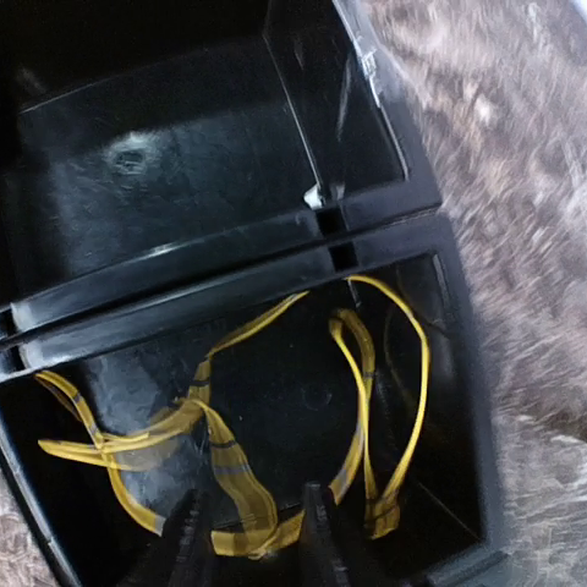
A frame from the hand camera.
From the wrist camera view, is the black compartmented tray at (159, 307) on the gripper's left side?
yes
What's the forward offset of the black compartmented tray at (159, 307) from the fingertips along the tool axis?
about 1.0in
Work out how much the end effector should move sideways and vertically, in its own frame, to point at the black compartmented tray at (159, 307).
0.9in to the left, 1.6in up
